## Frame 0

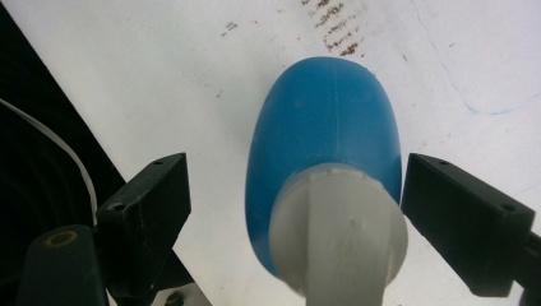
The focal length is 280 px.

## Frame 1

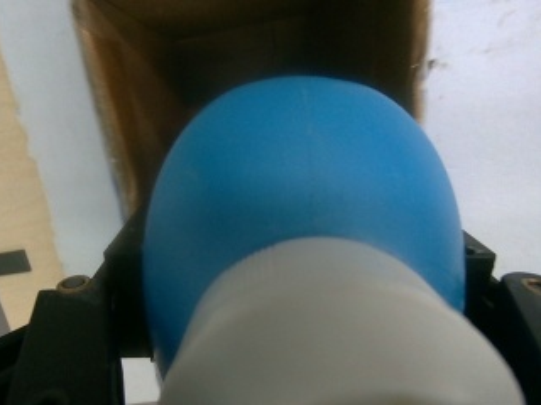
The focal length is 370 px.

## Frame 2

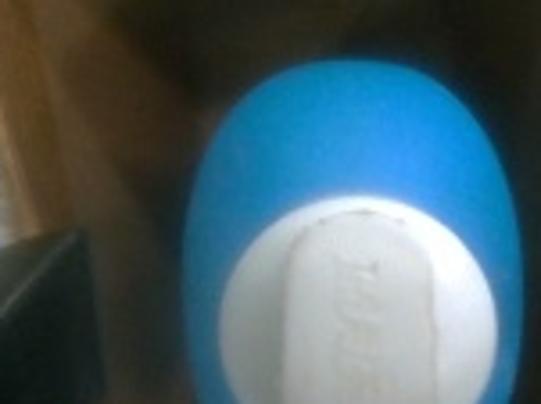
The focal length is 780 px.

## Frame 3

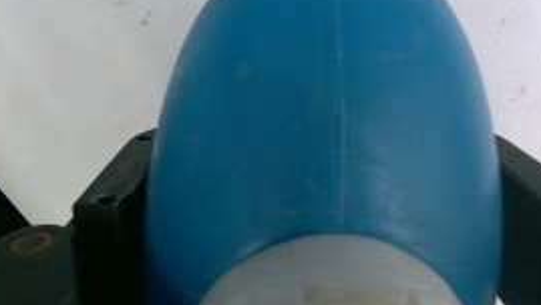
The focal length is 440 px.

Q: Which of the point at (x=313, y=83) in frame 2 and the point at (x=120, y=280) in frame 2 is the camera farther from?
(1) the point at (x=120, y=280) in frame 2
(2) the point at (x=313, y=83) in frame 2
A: 1
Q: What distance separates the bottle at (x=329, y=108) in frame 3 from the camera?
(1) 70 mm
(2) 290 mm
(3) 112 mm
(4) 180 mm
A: 1
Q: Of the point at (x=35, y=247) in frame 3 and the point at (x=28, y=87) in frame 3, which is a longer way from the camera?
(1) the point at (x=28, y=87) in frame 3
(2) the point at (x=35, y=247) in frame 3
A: 1
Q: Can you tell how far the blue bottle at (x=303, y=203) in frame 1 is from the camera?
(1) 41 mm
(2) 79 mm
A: 2
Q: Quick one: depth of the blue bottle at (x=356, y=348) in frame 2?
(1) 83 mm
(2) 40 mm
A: 1
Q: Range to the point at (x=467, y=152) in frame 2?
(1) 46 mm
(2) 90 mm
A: 2
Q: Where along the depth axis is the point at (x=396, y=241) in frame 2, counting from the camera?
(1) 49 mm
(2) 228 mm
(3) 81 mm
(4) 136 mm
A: 3
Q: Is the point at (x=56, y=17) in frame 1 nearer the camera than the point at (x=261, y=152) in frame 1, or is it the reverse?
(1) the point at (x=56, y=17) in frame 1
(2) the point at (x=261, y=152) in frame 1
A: 2
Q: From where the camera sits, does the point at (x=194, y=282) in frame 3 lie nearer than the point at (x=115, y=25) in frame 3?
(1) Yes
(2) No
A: 1
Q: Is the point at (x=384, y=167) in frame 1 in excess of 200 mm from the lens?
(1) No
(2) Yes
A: 1
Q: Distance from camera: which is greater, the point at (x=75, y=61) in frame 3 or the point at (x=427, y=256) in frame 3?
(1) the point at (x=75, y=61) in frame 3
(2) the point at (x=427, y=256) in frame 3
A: 1
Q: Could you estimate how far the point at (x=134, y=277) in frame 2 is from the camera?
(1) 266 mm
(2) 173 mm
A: 2
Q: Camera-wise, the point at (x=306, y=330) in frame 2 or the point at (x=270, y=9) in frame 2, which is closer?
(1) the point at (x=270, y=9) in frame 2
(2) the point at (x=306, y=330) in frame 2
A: 2
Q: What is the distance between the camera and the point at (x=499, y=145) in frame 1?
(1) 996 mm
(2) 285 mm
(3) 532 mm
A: 2
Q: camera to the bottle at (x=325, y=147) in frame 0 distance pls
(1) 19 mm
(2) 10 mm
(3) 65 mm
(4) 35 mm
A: 3
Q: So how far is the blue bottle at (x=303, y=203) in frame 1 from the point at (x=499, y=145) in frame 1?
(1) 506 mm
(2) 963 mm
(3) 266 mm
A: 3
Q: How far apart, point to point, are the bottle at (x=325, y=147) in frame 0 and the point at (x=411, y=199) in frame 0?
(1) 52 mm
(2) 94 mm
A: 1
